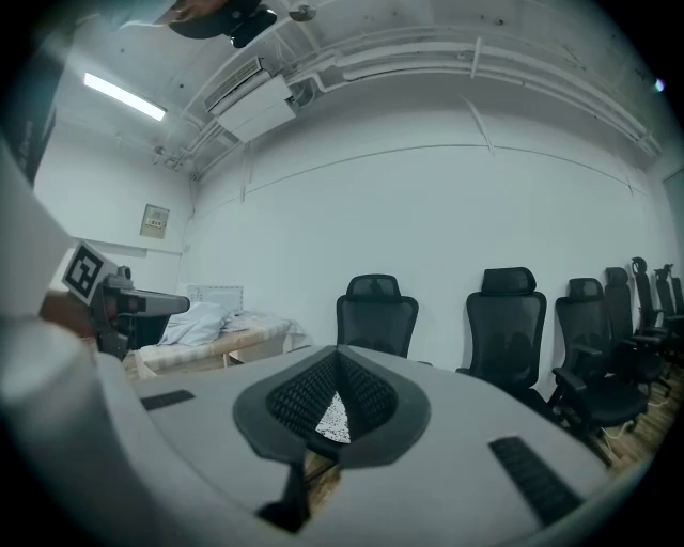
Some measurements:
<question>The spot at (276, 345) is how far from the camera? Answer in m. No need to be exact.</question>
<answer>1.3</answer>
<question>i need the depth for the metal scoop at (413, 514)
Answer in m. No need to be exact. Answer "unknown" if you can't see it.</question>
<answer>unknown</answer>
